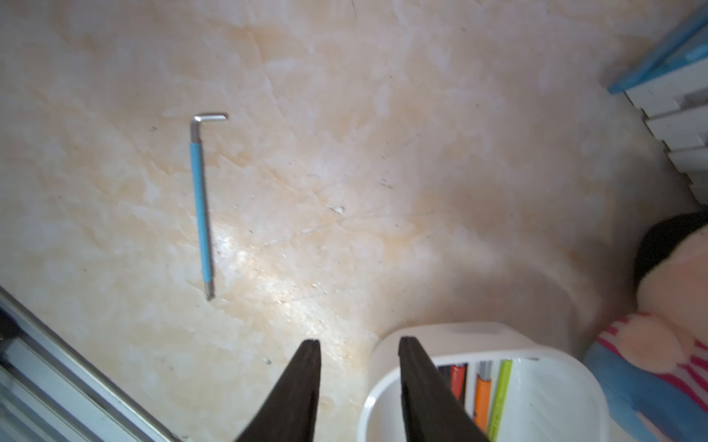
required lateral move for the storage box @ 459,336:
Right.
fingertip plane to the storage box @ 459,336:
7.0 cm.
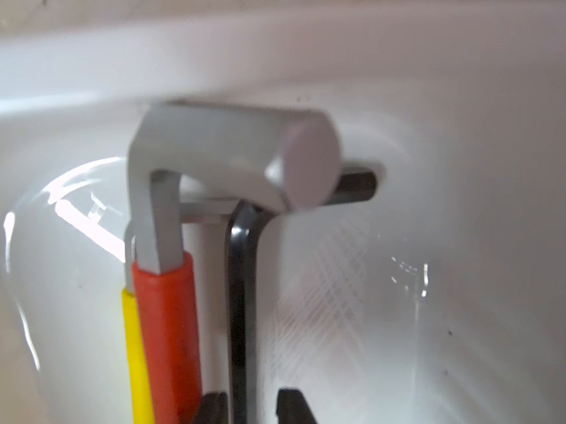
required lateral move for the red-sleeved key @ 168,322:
Left.
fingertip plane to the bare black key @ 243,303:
2.3 cm.
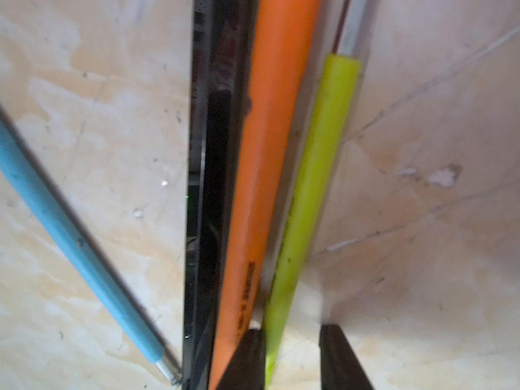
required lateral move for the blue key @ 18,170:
Left.
